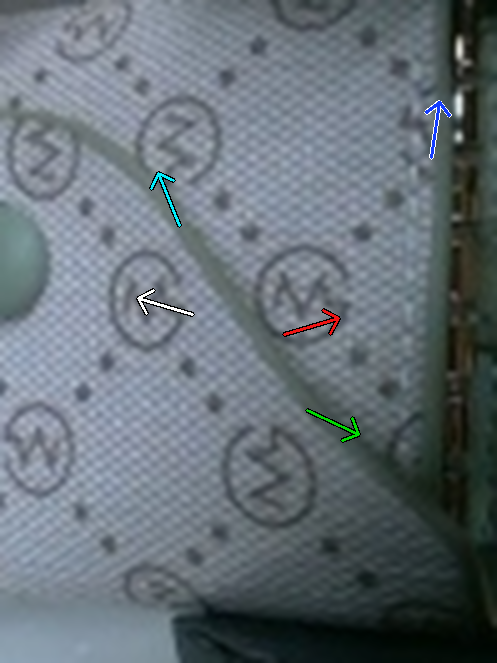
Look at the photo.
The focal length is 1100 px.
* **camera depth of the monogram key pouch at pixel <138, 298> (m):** 0.089
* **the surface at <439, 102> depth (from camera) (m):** 0.084
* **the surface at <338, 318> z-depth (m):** 0.084
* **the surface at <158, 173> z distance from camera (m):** 0.089
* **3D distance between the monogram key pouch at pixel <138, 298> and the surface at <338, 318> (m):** 0.017
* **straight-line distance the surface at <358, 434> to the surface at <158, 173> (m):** 0.027
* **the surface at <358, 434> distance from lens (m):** 0.083
